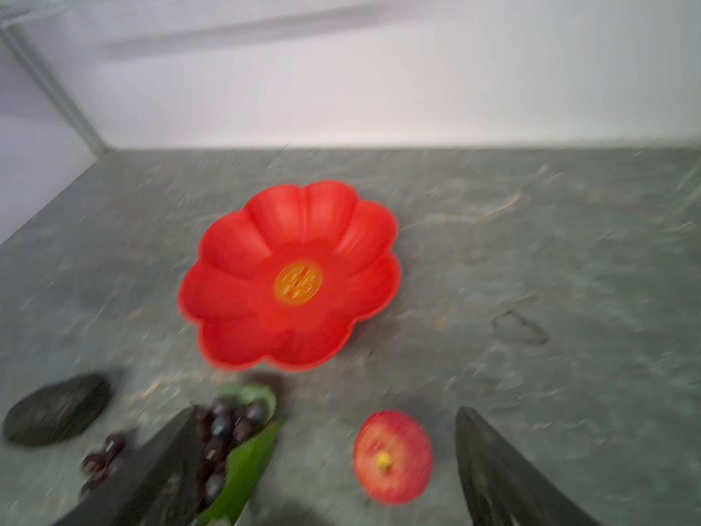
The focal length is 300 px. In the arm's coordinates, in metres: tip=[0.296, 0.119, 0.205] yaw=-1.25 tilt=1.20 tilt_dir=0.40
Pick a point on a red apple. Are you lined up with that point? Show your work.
Red apple: pixel (393, 456)
Spot straight below the gripper: (367, 485)
Gap right in the image ≈ 0.020 m
Gap up in the image ≈ 0.013 m
Image right, in the arm's axes = (cos(yaw), sin(yaw)) = (cos(-1.25), sin(-1.25)) = (0.315, -0.949)
Image up, in the arm's axes = (-sin(yaw), cos(yaw)) = (0.949, 0.315)
Move = gap right · image right + gap up · image up = 0.020 · (0.315, -0.949) + 0.013 · (0.949, 0.315) = (0.019, -0.015) m
Target = tip + move = (0.296, 0.119) + (0.019, -0.015) = (0.315, 0.104) m
Distance to move = √(0.019² + (-0.015)²) = 0.024 m
Lined up (within 0.02 m)? 0.024 ≥ 0.02, so no
